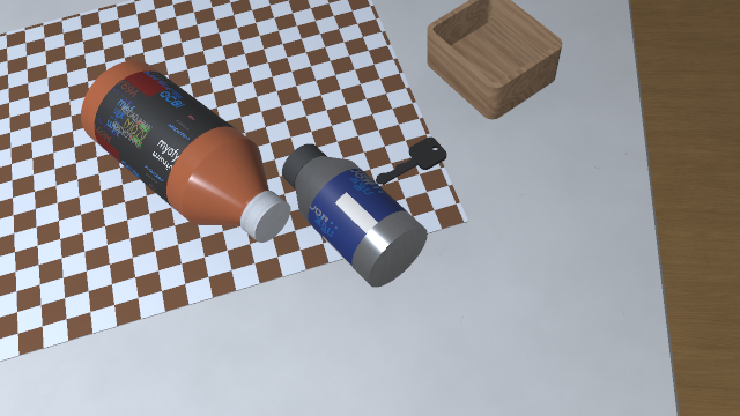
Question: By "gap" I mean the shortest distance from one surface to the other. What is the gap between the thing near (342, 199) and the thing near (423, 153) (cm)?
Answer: approximately 1.7cm

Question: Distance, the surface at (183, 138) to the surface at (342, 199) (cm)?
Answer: approximately 10.5cm

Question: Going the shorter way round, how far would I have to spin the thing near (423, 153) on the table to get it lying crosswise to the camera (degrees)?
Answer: approximately 32 deg

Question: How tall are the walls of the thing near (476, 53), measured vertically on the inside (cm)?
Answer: approximately 3.0cm

